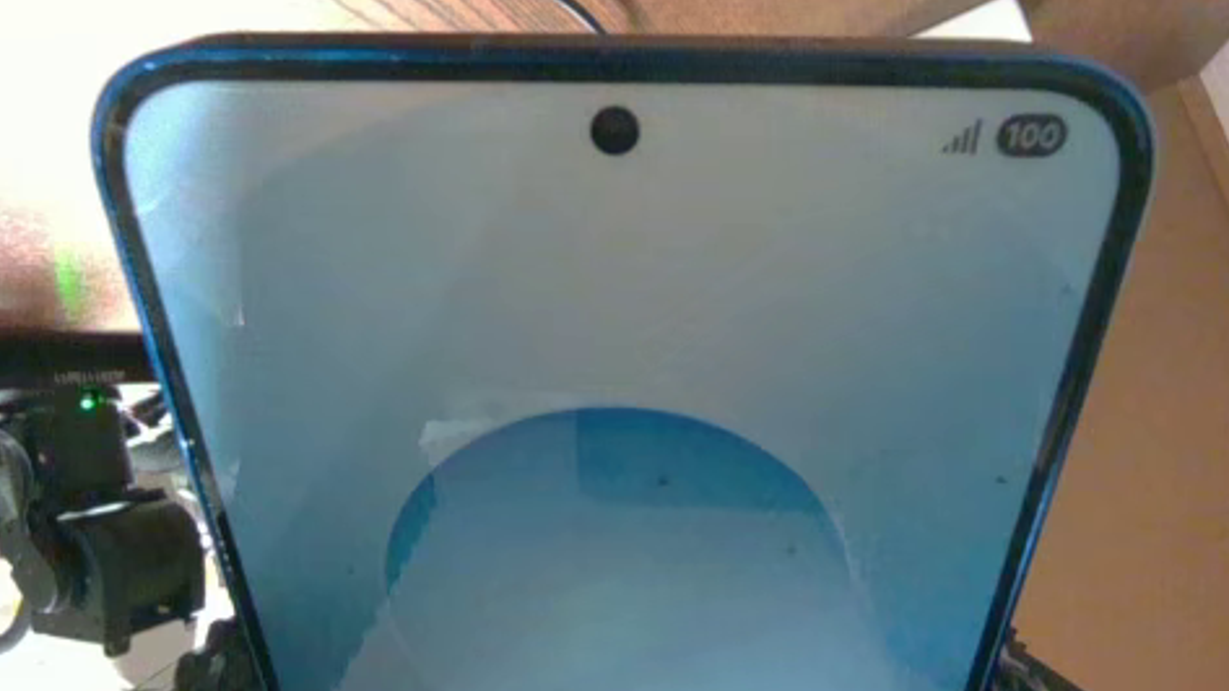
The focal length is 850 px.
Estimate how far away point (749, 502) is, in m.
0.076
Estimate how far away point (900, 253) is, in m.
0.064
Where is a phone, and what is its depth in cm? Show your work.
Pixel: (622, 313)
Opposite edges: (185, 440), (1066, 440)
Size in pixels = 1066 - 185 = 881 px
True size ~ 7.6 cm
Depth = focal length * true size / size in pixels = 850 * 7.6 / 881 = 7.3 cm
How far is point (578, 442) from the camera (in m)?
0.073
